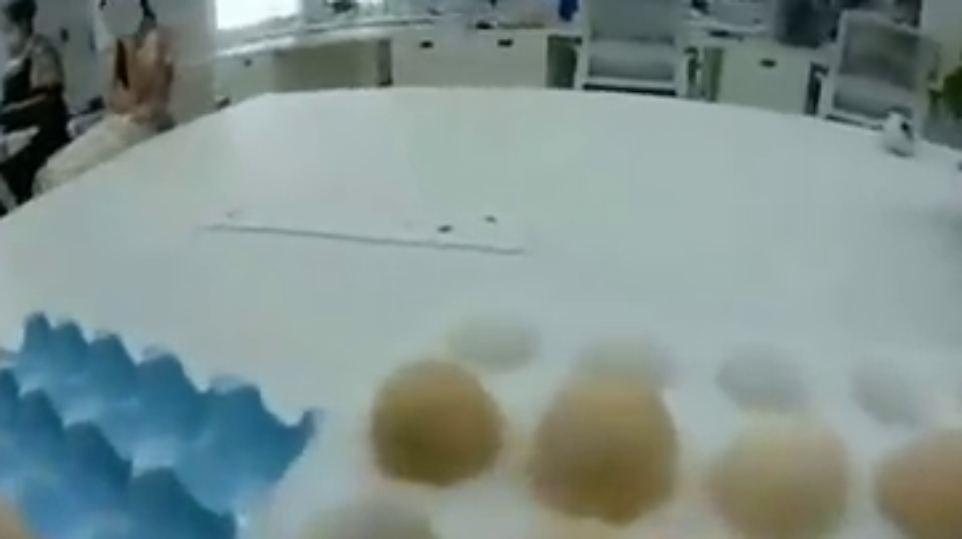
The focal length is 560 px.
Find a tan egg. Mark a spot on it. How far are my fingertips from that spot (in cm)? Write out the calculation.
Where the fingertips would meet: at (611, 532), depth ≈ 12.8 cm
Tan egg: at (437, 423), depth ≈ 15.2 cm
Forward = object depth - fingertip depth = 15.2 - 12.8 = 2.4 cm
Right of the fingertips ≈ -4.7 cm
Down from the fingertips ≈ -2.2 cm
Distance = √(forward² + right² + down²) = √(2.4² + (-4.7)² + (-2.2)²) = 5.7 cm
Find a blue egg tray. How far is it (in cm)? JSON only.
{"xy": [128, 463], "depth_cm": 14.5}
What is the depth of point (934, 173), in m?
0.598
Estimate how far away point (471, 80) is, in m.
2.427
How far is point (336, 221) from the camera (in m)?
0.392
